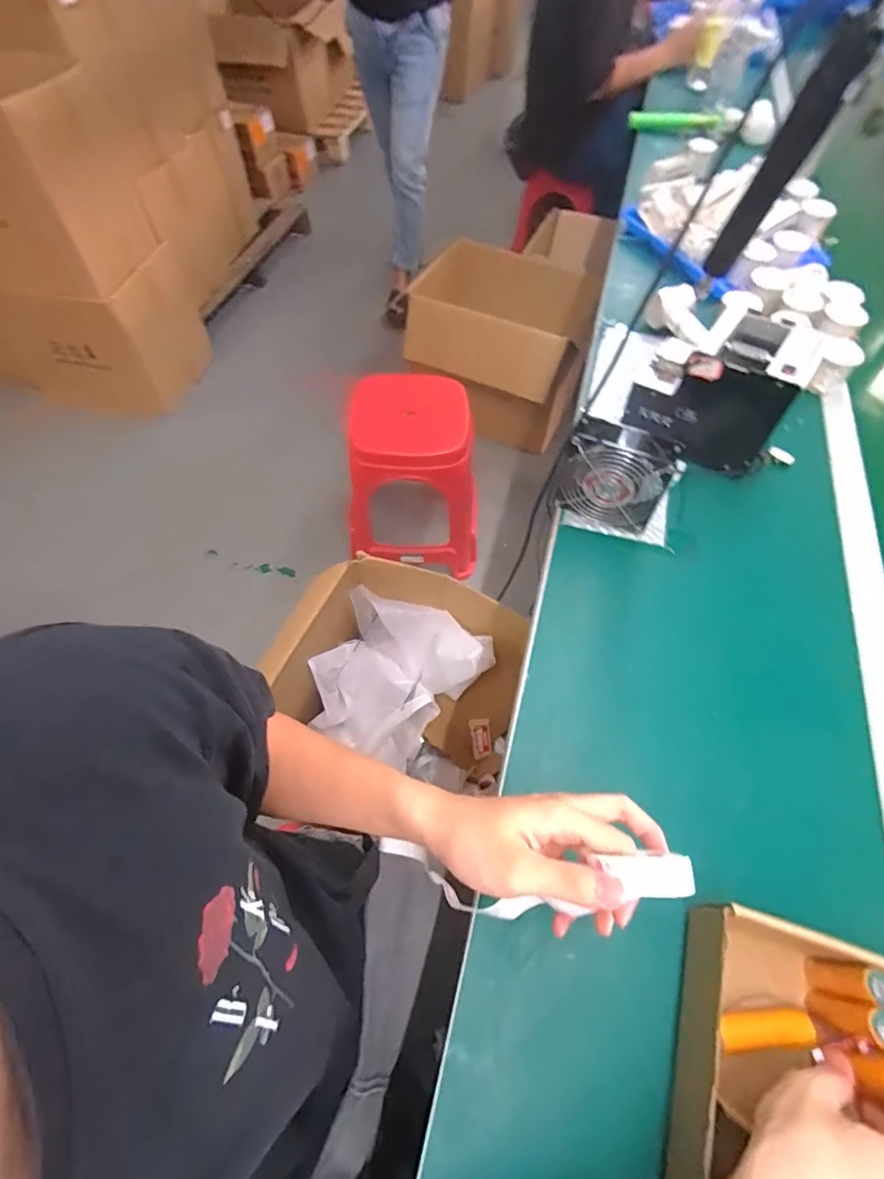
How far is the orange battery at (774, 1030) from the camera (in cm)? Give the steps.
Endpoints: (718, 1034), (815, 1026)
Physical size ≈ 7.4 cm
Size in pixels = sqrt((815 - 718)^2 + (1034 - 1026)^2) = 97 px
Focal length ≈ 500 px
Distance = focal length * physical size / size in pixels = 500 * 7.4 / 97 = 38.1 cm
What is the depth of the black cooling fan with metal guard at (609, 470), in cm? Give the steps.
Endpoints: (568, 444), (666, 496)
Physical size ≈ 13.5 cm
Size in pixels = sqrt((666 - 568)^2 + (496 - 444)^2) = 111 px
Distance = focal length * physical size / size in pixels = 500 * 13.5 / 111 = 60.8 cm
